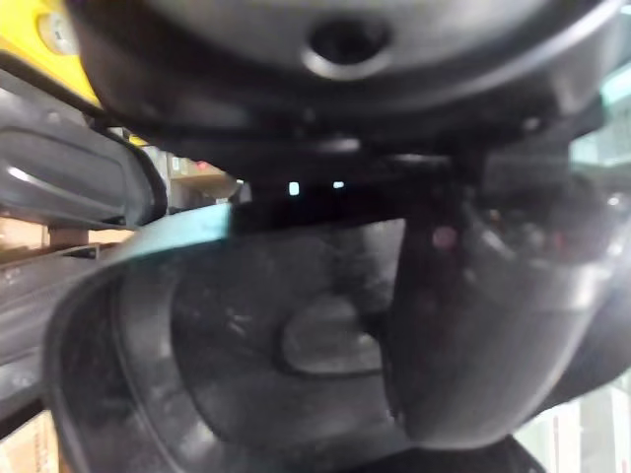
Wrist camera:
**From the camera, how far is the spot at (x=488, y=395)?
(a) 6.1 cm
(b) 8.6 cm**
a

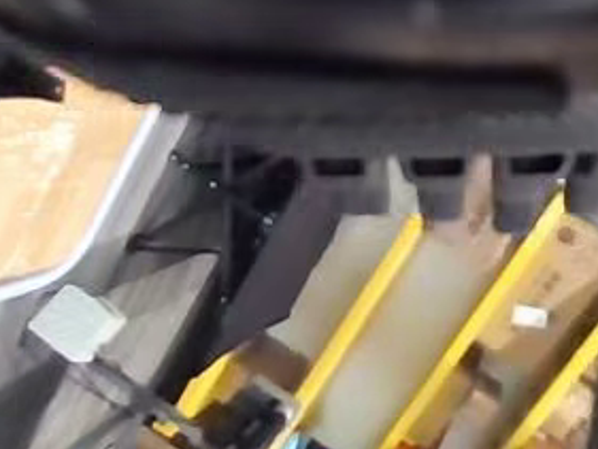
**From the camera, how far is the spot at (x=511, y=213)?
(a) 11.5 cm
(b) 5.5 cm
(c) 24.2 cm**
a

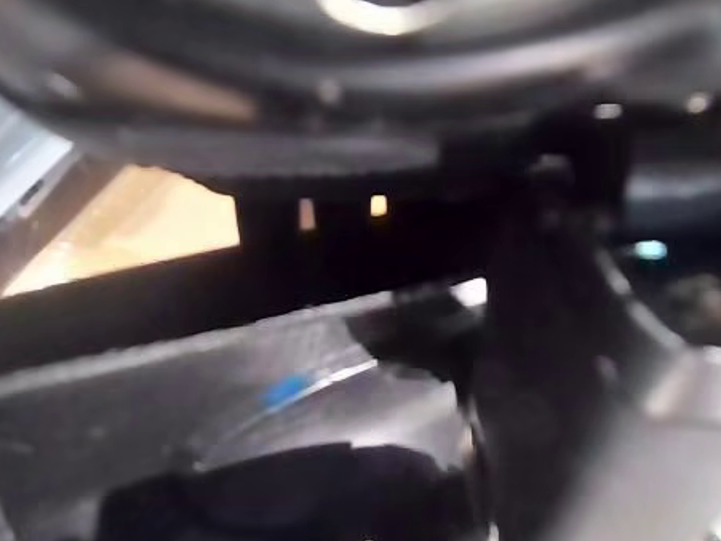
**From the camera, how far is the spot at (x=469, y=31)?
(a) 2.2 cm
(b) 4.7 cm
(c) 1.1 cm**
b

